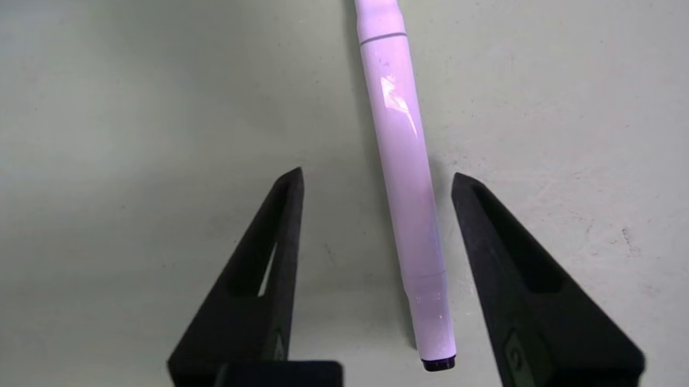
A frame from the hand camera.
The camera sees the spot at (314, 299) at a depth of 6 inches.
The camera sees the thin white marker at (409, 174) at a depth of 5 inches.
The camera sees the spot at (398, 314) at a depth of 6 inches.
